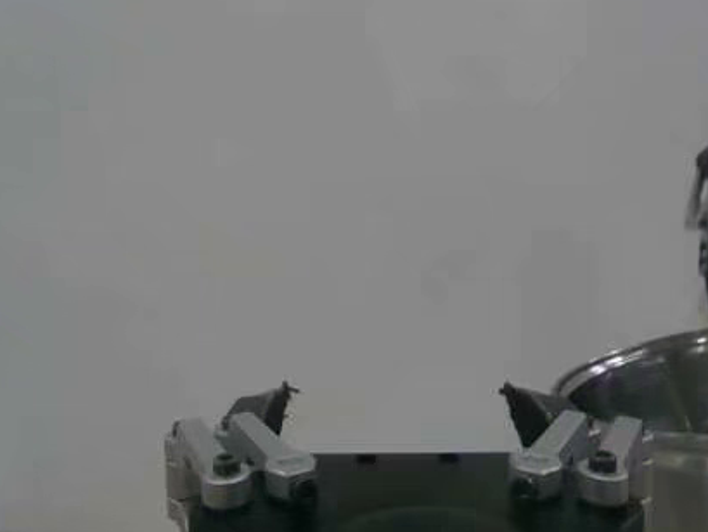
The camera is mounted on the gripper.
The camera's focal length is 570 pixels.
What depth does the camera see pixel <622, 23> at?
0.632 m
Is pixel <148, 21> more than 0.9 m from where the picture was taken?
No
Please tell me the depth of pixel <6, 484> as seen from the camera.
0.605 m
